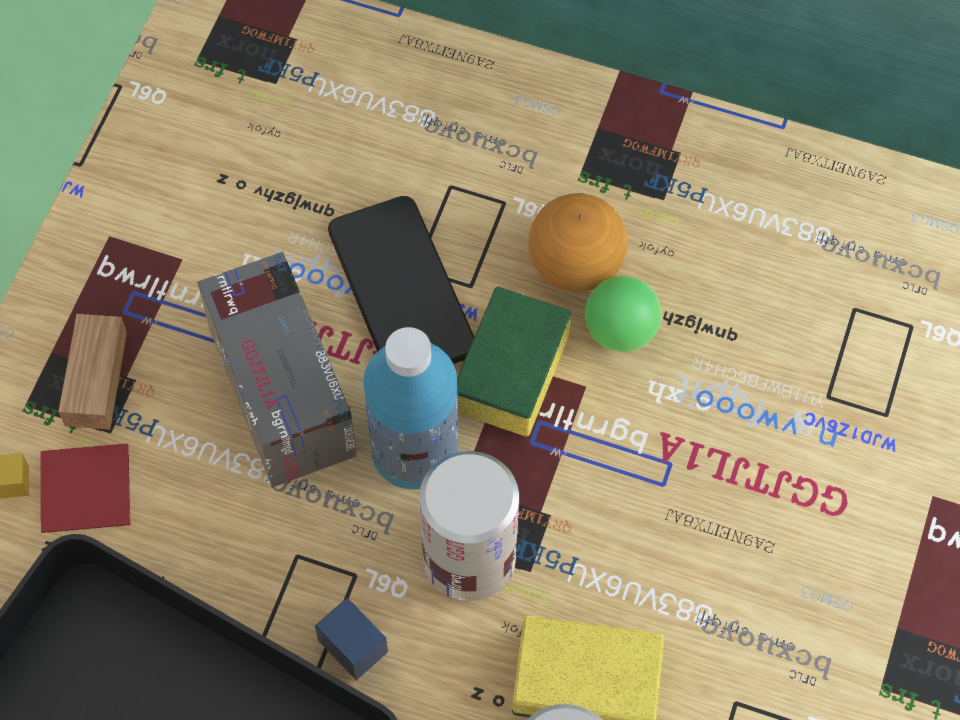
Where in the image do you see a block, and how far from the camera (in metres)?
[351, 638], 1.369 metres

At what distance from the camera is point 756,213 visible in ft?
5.109

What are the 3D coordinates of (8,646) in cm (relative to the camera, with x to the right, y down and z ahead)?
(-32.9, 20.0, 139.3)

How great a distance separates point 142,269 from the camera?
1533mm

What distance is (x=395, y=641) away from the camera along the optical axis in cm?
140.3

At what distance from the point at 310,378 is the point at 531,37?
47.4 centimetres

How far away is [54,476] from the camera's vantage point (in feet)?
4.772

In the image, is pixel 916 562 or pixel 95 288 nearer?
pixel 916 562

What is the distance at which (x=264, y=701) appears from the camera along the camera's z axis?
1.380m

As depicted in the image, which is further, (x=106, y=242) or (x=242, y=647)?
(x=106, y=242)

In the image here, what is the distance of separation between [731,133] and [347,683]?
0.538 meters

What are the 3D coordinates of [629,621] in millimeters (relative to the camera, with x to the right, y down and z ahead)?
(105, 184, 1410)

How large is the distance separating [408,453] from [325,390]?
7.4cm

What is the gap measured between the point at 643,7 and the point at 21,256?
99.1 cm

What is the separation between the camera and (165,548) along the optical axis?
4.700 ft

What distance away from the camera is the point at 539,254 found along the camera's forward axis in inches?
58.47

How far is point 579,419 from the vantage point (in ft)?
4.852

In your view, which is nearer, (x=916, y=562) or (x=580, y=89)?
(x=916, y=562)
